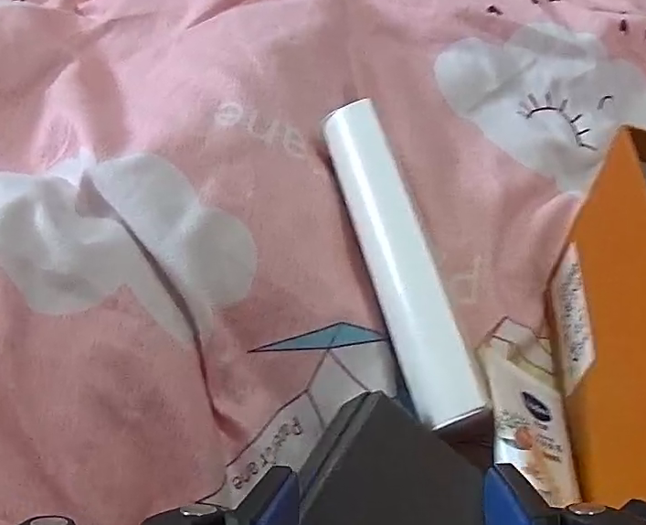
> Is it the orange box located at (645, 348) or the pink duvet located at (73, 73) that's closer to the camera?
The orange box
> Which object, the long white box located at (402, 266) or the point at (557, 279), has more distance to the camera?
The point at (557, 279)
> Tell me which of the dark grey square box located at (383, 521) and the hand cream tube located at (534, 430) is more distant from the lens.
The hand cream tube
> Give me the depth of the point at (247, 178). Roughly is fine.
0.30 metres
